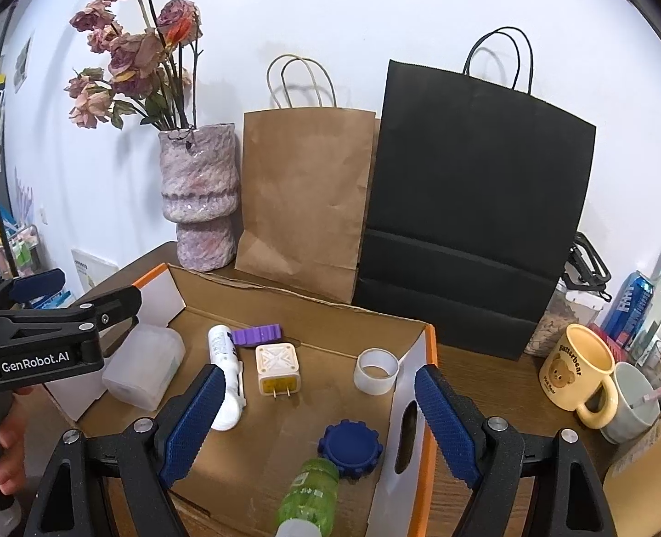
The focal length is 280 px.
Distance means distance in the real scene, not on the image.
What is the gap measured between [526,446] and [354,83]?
1.409 feet

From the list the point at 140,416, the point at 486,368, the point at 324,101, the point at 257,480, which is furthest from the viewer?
the point at 324,101

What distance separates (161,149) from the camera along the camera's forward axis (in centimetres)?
34.3

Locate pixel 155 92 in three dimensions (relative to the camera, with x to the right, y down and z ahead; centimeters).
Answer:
(-22.9, -24.1, 26.7)

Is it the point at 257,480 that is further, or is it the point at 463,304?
the point at 463,304

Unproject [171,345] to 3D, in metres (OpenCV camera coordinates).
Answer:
(-0.161, 0.075, 0.245)

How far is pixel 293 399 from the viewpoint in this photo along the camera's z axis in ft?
0.819

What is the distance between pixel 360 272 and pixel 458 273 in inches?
4.69

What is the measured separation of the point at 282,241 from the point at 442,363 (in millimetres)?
277

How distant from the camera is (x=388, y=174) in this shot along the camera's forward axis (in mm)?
289

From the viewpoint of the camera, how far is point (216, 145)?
1.165ft

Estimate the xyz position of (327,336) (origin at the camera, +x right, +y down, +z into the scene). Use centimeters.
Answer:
(-0.3, 7.4, 30.2)

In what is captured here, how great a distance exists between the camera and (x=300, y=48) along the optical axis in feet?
1.096

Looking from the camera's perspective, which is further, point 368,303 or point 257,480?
point 368,303

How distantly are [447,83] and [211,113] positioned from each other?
0.389 m

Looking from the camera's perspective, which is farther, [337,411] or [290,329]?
[290,329]

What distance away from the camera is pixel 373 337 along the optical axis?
28.7 cm

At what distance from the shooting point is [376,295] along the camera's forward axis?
348mm

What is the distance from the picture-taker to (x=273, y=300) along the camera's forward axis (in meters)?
0.301

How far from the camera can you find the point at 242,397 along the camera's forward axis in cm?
23.7

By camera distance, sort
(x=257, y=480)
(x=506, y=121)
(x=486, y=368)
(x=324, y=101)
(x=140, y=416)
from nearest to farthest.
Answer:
(x=257, y=480)
(x=140, y=416)
(x=506, y=121)
(x=486, y=368)
(x=324, y=101)

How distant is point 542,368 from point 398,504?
29.4cm

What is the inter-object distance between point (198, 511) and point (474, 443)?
209 millimetres
